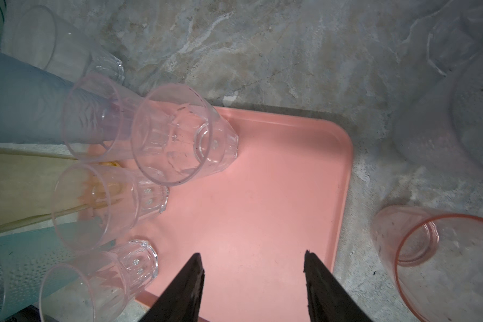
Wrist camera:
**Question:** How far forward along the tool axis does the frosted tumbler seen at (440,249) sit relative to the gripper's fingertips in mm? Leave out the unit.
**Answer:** 61

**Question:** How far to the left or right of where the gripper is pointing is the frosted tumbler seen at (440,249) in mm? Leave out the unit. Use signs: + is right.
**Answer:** 186

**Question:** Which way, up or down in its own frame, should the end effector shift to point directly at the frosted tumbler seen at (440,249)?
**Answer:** down

